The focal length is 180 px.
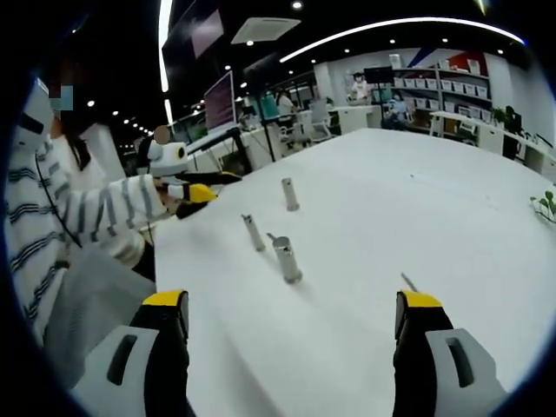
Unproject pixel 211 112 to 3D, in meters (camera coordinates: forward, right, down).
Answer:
(0.757, -0.370, -0.494)

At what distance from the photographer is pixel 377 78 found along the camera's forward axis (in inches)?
102.91

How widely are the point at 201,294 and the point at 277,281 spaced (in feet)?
0.39

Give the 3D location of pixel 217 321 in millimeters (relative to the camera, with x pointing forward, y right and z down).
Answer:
(193, -88, 137)

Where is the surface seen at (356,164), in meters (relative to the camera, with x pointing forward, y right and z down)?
(0.507, 0.207, -0.143)

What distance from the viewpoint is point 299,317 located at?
0.18 meters

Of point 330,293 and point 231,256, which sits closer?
point 330,293

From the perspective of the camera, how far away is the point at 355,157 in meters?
0.56

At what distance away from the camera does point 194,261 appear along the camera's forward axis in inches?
11.92

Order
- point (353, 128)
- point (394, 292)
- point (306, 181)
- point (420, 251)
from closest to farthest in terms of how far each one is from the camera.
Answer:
1. point (394, 292)
2. point (420, 251)
3. point (306, 181)
4. point (353, 128)

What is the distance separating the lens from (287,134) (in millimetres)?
3108

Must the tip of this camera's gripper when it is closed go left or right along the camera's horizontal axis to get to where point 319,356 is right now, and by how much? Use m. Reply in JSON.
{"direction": "right", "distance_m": 0.028}

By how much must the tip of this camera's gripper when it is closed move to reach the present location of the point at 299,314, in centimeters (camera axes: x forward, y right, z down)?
(6.0, 1.0, 5.2)

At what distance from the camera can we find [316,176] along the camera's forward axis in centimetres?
48.9

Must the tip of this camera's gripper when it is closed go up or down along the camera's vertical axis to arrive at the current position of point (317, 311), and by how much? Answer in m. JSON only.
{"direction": "down", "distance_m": 0.048}

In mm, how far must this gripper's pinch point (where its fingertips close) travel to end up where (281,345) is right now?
83

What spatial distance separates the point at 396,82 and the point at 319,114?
3.23 m

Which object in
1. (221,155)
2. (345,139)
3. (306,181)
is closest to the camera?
(306,181)

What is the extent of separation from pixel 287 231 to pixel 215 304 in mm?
172

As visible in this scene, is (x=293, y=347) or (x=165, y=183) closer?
(x=293, y=347)

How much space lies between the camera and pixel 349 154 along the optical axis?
0.60m

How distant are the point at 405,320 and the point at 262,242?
246 mm

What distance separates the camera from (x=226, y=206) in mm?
466

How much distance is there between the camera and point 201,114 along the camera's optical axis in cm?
452.1

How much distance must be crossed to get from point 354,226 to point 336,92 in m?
6.26

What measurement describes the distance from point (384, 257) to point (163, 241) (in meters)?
0.48
